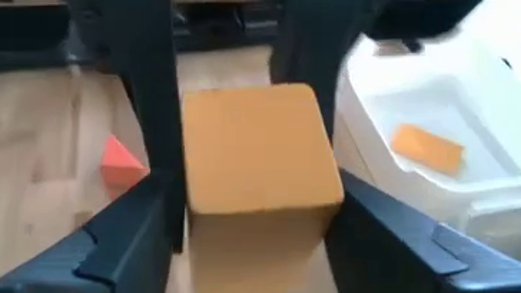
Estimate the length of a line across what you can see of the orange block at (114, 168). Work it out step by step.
True span ≈ 3.6 cm
Edges: (103, 180), (130, 153)
Apparent span = √((130 − 103)² + (180 − 153)²) = 38 px
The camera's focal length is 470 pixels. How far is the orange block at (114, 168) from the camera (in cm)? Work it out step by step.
Depth = focal length × true span / apparent span = 470 × 3.6 / 38 = 44.5 cm
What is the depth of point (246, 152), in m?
0.096
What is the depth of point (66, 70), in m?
0.575
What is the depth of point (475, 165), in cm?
45.8
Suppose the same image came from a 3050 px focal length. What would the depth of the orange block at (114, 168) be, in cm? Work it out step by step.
Depth = focal length × true span / apparent span = 3050 × 3.6 / 38 = 288.9 cm
